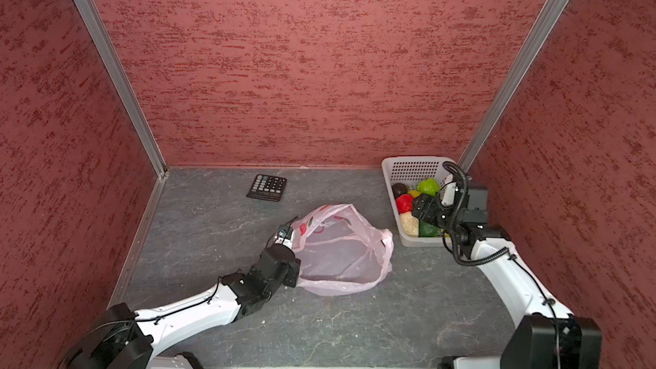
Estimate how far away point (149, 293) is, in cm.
91.8
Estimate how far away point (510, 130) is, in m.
1.009
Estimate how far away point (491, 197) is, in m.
1.082
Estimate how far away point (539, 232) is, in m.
0.876
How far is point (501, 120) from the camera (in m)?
1.055
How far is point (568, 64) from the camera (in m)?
0.794
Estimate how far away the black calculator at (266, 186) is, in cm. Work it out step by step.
Actual size ≈ 12.6 cm
Opposite edges: (250, 184), (283, 189)
Apparent size = √((283 − 250)² + (189 − 184)²) = 33 px
Focal length ≈ 310 px
Distance from the camera = focal length × actual size ÷ apparent size = 310 × 12.6 ÷ 33 = 118.4 cm
